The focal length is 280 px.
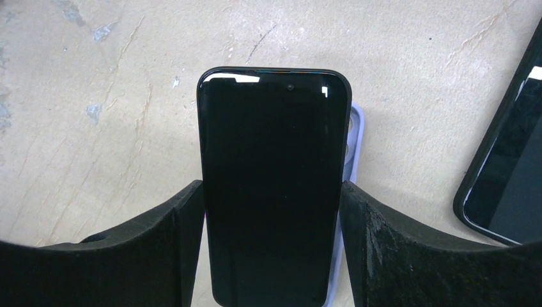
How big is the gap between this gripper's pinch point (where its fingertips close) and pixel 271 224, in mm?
20

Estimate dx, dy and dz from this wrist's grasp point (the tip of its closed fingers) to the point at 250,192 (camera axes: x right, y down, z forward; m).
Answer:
(-0.011, 0.002, -0.011)

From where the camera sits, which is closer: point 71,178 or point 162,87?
point 162,87

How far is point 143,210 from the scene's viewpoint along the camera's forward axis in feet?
0.773

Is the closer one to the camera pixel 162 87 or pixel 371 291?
pixel 371 291

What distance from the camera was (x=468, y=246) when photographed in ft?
0.209

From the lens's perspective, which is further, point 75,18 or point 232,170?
point 75,18

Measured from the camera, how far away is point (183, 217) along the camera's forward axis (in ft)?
0.351

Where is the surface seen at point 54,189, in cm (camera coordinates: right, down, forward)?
(-20.8, 2.9, 25.7)

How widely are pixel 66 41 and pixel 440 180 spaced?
0.329 m

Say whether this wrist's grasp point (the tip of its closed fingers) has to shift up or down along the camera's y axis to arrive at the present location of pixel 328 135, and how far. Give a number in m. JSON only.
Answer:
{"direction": "up", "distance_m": 0.026}

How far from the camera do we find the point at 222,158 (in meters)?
0.135

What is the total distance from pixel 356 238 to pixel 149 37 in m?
0.224

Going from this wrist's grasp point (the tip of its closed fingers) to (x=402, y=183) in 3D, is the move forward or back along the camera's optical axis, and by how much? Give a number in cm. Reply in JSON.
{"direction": "forward", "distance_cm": 4.0}

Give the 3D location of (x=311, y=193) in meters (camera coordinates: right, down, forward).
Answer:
(0.017, 0.017, 0.137)

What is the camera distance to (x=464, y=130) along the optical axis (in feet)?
0.590

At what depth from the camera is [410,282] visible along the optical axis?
0.070 metres

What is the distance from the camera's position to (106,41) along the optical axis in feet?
0.784

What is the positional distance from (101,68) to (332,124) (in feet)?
0.725

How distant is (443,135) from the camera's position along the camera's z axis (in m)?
0.183

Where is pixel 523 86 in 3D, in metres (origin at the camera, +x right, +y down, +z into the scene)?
(0.147, -0.043, 0.163)

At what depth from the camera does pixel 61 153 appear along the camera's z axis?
254 mm

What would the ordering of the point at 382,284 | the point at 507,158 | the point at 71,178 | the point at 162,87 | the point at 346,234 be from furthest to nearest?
1. the point at 71,178
2. the point at 162,87
3. the point at 507,158
4. the point at 346,234
5. the point at 382,284

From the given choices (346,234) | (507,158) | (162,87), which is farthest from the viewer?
(162,87)

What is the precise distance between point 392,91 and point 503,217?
103 millimetres

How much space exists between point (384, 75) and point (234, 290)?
6.62 inches

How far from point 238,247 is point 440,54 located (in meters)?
0.177
